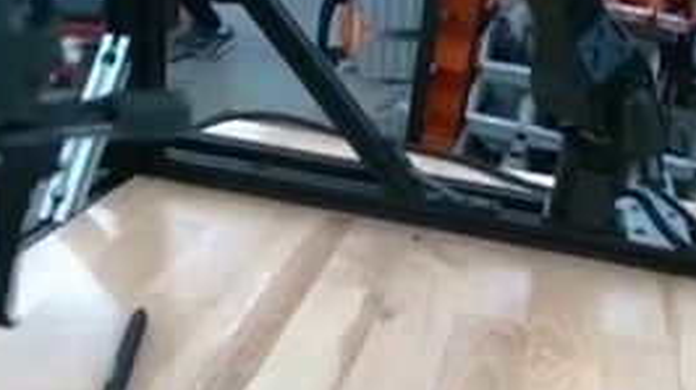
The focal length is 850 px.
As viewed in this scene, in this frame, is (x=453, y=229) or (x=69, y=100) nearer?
(x=69, y=100)

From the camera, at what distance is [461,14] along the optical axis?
237.8 cm

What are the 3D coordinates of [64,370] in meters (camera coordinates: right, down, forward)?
(-0.141, 0.089, 0.431)

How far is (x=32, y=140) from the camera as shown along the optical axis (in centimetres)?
37.0

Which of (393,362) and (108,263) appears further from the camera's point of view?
(108,263)

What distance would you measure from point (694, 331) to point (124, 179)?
17.12 inches

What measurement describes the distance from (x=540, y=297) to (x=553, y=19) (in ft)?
0.601

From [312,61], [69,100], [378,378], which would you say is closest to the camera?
[69,100]

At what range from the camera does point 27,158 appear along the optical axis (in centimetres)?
37.2

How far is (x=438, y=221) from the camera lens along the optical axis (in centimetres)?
64.8

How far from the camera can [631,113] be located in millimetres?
594

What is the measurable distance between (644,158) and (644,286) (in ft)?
0.313

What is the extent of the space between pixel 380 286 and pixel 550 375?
134 mm

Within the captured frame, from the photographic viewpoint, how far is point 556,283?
57.7 cm

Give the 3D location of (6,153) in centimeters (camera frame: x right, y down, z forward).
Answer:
(-13.9, -1.6, 36.6)

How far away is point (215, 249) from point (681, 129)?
1.806 meters

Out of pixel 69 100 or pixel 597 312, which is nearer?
pixel 69 100

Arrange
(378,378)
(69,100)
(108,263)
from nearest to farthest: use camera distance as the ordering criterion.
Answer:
(69,100) → (378,378) → (108,263)

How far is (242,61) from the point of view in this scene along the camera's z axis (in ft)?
11.646

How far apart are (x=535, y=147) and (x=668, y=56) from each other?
0.393 metres

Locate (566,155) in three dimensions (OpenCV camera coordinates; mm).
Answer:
(165, -29, 633)

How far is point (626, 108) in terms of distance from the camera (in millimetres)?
592

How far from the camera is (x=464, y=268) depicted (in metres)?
0.590
